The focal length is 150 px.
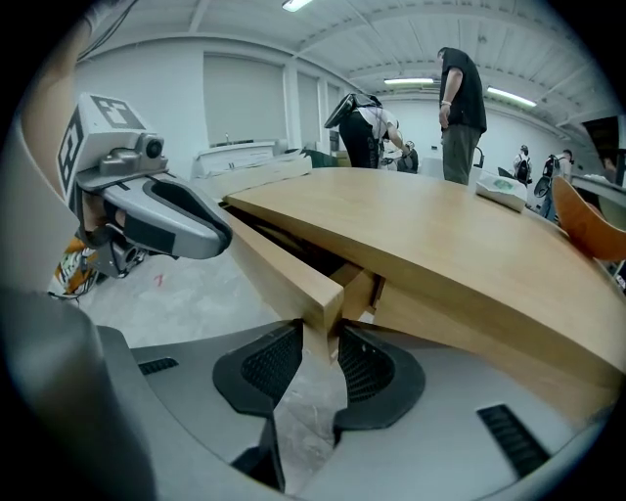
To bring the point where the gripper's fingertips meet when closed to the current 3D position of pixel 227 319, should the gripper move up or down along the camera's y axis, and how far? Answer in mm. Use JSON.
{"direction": "down", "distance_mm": 225}

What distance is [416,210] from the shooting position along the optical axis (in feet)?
0.387

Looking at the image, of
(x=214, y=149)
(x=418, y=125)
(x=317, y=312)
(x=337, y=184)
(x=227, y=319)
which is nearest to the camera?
(x=317, y=312)

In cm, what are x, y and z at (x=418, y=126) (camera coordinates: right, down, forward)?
(262.0, -321.8, 274.3)

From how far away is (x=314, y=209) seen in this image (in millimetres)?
118

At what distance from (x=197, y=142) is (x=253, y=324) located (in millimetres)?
2272

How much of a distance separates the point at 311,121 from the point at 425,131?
9.732 feet

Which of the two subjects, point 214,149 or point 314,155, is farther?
point 314,155

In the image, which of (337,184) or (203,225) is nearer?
(203,225)

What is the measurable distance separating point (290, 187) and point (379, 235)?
0.172m

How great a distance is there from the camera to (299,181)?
257mm

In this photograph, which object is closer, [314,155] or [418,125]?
[314,155]

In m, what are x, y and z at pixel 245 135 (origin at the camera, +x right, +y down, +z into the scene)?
(-1.126, -1.780, 1.832)

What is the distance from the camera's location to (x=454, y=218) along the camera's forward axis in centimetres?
10.8

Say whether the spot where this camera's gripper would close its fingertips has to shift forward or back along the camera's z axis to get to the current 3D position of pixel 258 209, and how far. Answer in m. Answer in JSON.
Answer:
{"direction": "forward", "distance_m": 0.041}

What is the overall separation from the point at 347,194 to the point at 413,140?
476.6 cm

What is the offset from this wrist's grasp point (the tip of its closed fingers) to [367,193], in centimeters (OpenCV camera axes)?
(6.2, -11.6, 4.9)

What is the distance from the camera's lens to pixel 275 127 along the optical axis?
211.4 centimetres

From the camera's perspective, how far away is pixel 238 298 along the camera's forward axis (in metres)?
0.590

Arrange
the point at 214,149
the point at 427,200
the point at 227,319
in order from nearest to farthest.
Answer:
1. the point at 427,200
2. the point at 227,319
3. the point at 214,149

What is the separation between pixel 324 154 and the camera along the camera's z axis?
6.991 feet

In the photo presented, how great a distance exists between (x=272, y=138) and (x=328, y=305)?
299.7cm

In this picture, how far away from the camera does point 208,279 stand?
709 millimetres

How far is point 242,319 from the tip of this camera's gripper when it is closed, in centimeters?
53.5

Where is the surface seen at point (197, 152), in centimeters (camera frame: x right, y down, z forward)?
(-156.1, -125.5, 137.7)

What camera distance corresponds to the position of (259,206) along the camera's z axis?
14.5cm

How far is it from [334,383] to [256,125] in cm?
301.4
